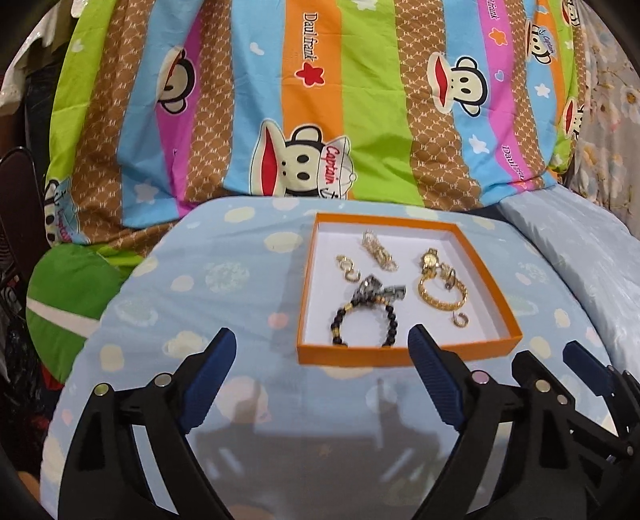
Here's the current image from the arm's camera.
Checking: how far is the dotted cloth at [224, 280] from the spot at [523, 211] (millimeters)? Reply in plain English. Taking depth into account, the dotted cloth at [224, 280] and the spot at [523, 211] are 566 mm apart.
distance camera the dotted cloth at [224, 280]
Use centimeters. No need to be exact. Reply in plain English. From the viewpoint of this photo, the dotted cloth at [224, 280] is 26 cm away.
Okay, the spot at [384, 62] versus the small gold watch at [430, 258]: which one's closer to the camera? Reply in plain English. Measured from the camera, the closer of the spot at [384, 62] and the small gold watch at [430, 258] is the small gold watch at [430, 258].
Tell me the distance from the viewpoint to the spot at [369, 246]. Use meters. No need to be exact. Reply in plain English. The range from the camera to the spot at [369, 246] is 0.31 m.
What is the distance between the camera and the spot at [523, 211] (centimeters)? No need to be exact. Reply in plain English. In this image, the depth of the spot at [523, 211] is roughly 38 cm.
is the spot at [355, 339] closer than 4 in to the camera no
